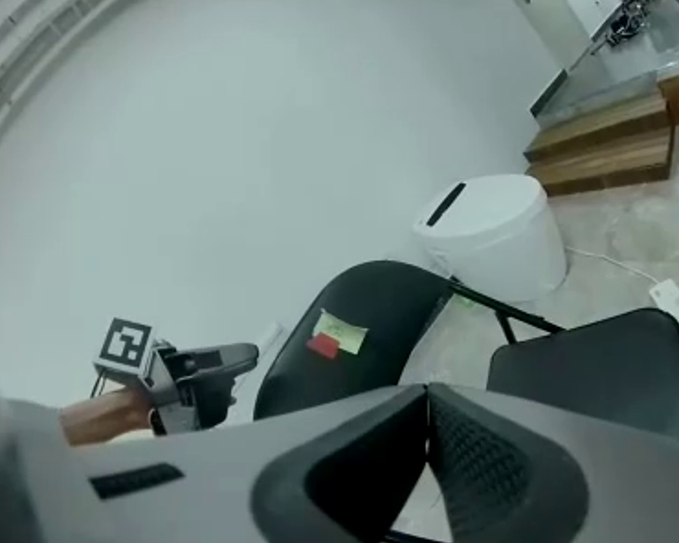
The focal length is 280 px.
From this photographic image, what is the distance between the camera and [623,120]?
87.2 cm

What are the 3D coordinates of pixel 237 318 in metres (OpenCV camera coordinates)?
(-0.491, 0.223, 1.366)

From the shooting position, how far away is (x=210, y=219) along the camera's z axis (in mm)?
1309

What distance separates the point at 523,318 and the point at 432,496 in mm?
877

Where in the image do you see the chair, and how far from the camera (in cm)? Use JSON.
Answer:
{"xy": [608, 364], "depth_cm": 31.7}

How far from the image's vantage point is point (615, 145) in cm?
95.1

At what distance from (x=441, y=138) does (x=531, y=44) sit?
1580mm

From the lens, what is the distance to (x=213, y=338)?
4.424 feet

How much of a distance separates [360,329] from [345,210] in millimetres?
1053

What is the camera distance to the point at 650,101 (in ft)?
2.372

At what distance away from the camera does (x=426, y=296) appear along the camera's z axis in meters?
0.501

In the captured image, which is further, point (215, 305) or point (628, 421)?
point (215, 305)

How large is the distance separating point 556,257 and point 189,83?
74.56 inches

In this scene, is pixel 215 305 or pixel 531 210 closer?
pixel 531 210

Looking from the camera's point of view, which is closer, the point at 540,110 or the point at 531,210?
the point at 531,210

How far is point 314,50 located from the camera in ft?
4.312

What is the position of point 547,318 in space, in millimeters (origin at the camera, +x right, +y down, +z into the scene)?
(820, 210, 906)

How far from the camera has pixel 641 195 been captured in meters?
0.761
